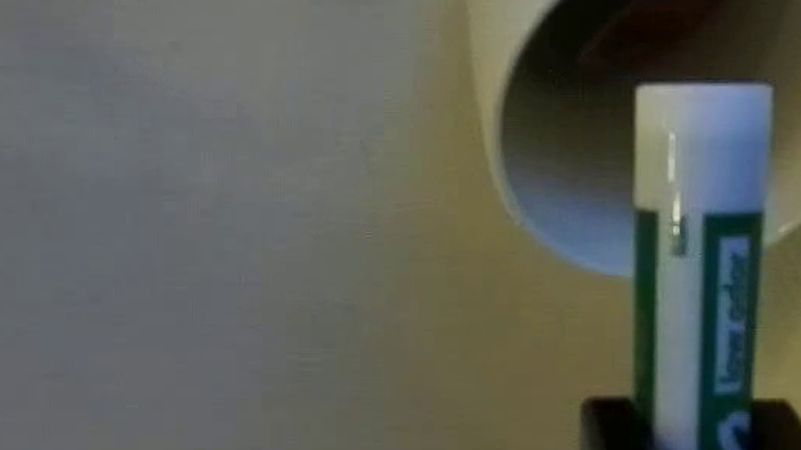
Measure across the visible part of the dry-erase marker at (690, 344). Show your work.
Physical size ≈ 1.7 cm
Endpoints: (635, 344), (753, 346)
Size in pixels = √((753 - 635)² + (346 - 344)²) = 118 px
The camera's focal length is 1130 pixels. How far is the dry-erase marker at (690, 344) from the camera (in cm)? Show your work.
Depth = focal length × physical size / size in pixels = 1130 × 1.7 / 118 = 16.3 cm
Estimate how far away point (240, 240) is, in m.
0.360
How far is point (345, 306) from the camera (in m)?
0.385
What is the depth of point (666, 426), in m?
0.157
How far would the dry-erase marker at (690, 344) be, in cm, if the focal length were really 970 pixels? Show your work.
Depth = focal length × physical size / size in pixels = 970 × 1.7 / 118 = 14.0 cm
